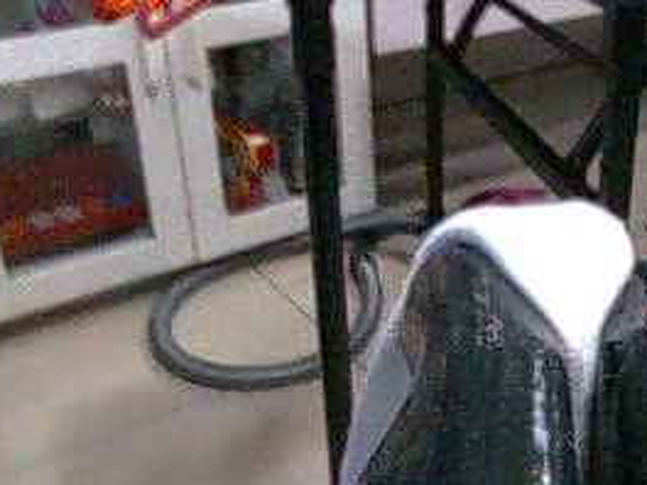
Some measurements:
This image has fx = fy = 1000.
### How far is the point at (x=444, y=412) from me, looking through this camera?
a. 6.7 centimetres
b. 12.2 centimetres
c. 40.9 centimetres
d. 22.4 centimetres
a

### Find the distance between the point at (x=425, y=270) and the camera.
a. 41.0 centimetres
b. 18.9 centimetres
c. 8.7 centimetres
c

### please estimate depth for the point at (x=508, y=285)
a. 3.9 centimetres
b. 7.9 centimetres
b

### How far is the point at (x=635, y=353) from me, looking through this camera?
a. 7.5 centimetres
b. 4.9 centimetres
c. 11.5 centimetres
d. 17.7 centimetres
a

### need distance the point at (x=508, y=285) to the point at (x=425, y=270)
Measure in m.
0.010 metres.

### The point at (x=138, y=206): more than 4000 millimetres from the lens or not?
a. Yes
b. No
b

